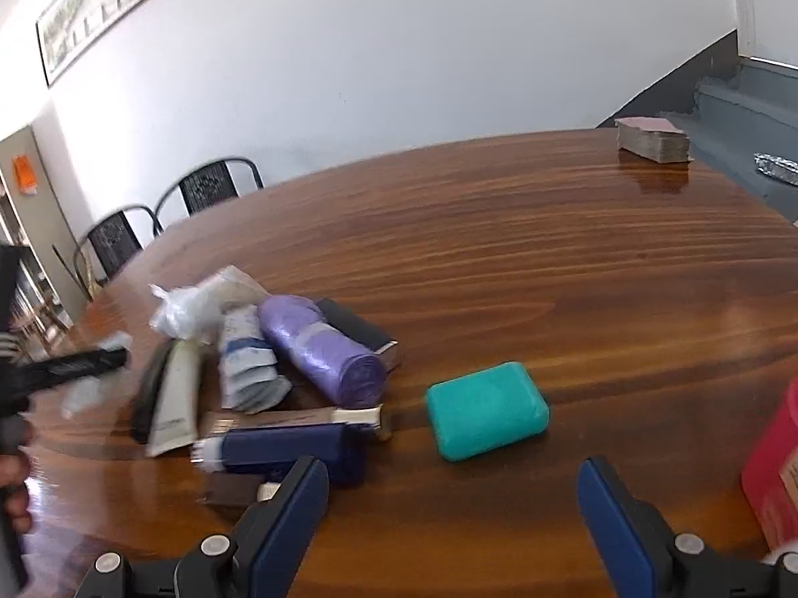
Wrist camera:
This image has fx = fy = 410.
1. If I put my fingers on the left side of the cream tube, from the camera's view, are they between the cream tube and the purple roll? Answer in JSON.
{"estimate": "no"}
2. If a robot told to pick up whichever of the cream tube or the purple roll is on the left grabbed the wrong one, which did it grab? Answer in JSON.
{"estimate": "the purple roll"}
